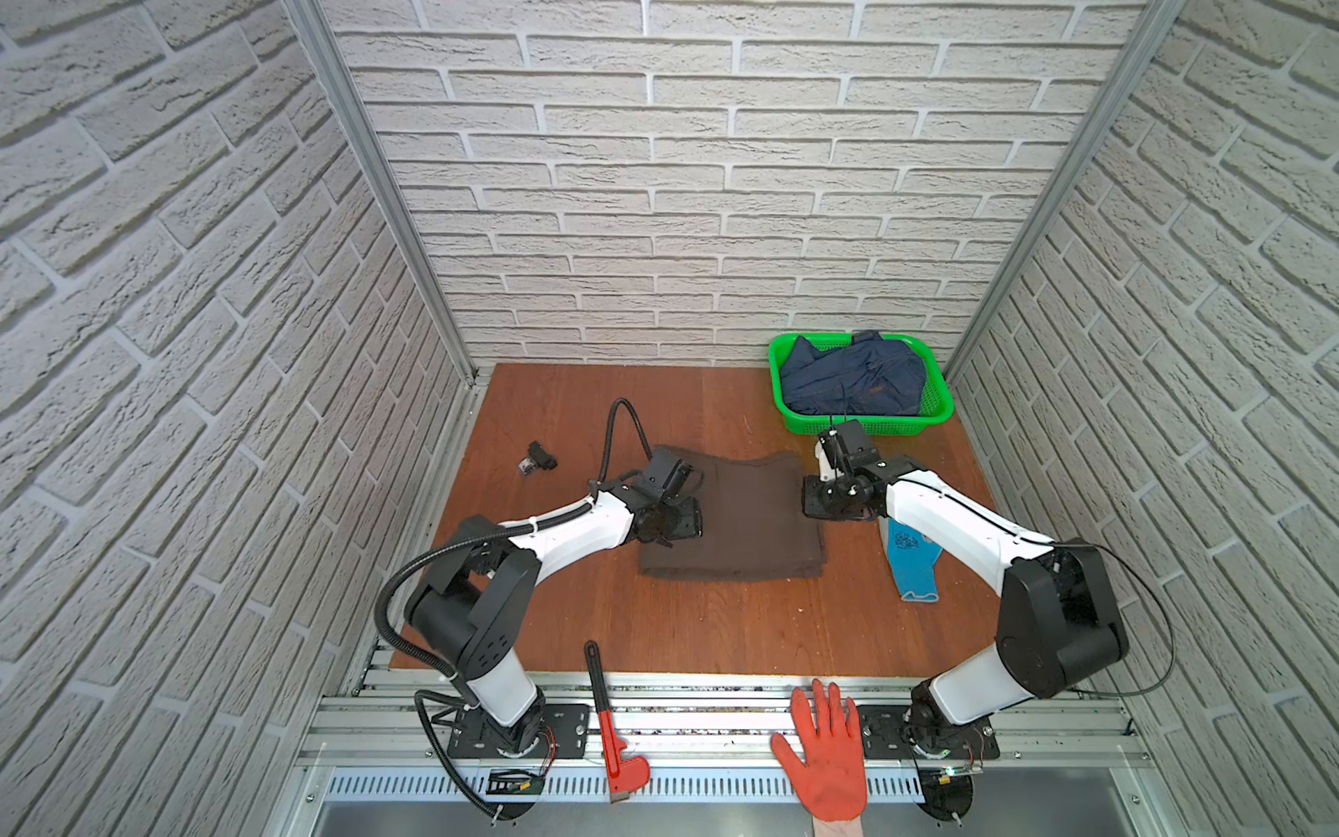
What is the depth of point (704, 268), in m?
1.073
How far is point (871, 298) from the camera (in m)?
1.132
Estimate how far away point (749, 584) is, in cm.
91.0
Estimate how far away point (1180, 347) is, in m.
0.693
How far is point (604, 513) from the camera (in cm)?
60.9
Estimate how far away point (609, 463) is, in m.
0.765
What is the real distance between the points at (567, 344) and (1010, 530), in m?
0.999
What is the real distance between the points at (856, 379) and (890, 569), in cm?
43.2
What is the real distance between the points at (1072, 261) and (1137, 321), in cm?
19.9
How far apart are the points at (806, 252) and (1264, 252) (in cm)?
64.4
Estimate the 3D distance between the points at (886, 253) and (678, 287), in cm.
43.9
